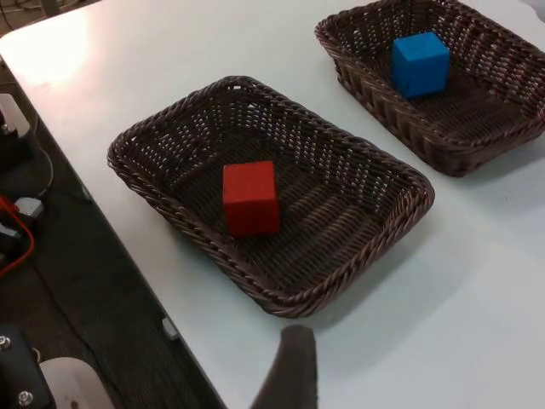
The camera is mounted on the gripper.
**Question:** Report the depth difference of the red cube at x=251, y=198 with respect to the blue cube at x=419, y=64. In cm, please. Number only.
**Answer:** -12.6

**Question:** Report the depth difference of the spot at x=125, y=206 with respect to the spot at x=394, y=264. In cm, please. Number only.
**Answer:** 7.3

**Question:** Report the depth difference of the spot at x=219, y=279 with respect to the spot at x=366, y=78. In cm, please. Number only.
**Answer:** -9.2

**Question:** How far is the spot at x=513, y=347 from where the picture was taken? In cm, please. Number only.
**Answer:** 42.0

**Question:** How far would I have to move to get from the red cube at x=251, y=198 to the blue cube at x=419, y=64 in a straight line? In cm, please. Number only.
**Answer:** 27.4

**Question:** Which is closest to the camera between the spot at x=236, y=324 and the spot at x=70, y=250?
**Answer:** spot at x=236, y=324

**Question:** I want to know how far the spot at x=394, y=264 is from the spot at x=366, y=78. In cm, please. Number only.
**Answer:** 21.8

